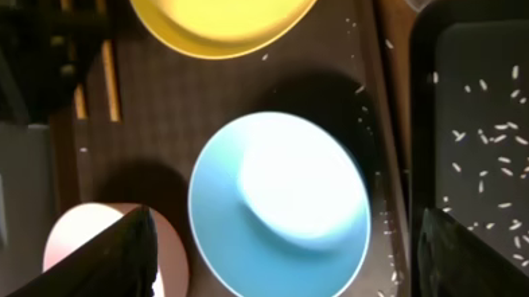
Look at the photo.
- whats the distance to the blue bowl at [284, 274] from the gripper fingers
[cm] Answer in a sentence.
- The straight-line distance between the gripper tips and the blue bowl at [284, 274] is 20.8cm.
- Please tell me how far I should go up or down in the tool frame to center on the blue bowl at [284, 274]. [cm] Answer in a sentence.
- The TCP, moving up or down in the tool frame to center on the blue bowl at [284, 274], needs to go 15.9cm down.
